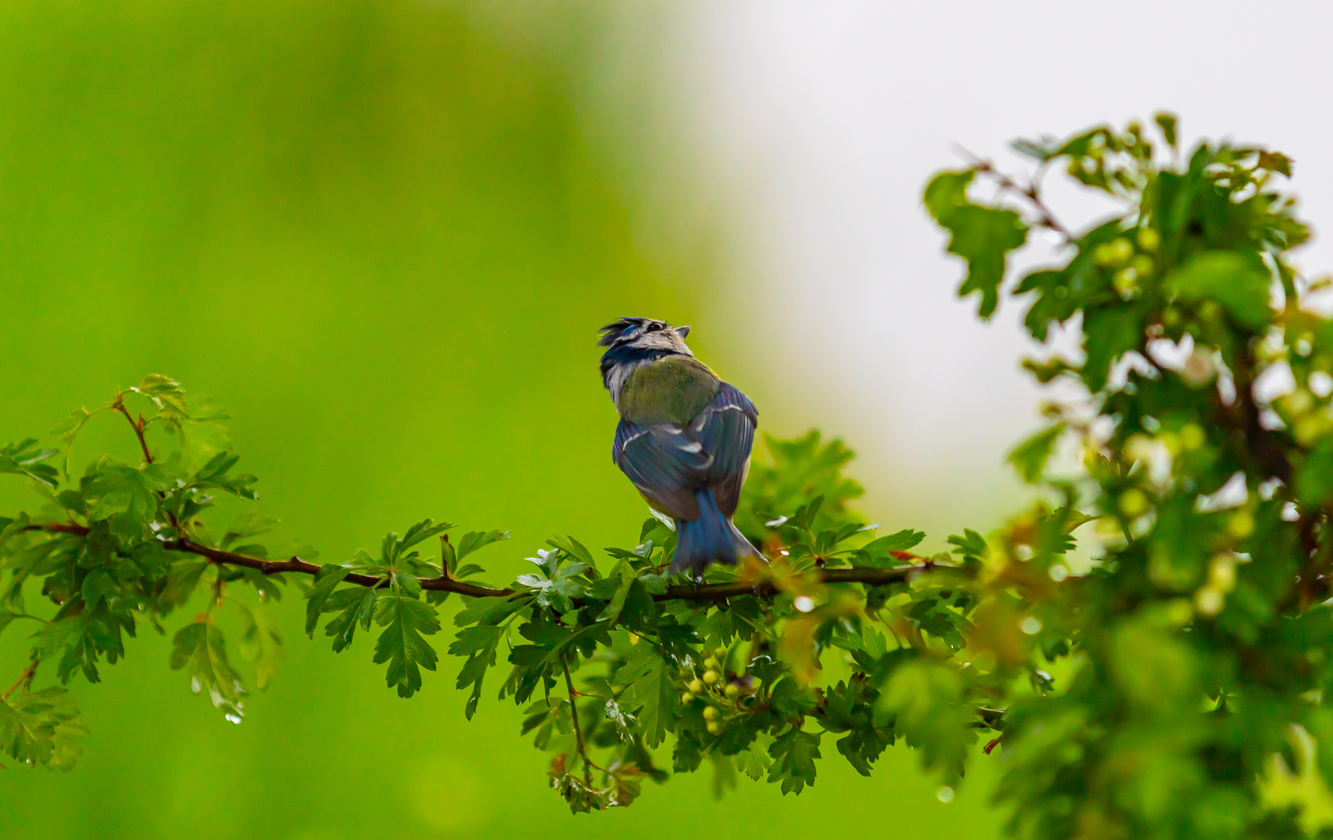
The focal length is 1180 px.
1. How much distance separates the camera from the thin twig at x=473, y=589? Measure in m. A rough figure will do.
The z-distance from the camera to the thin twig at x=473, y=589 is 0.47m.
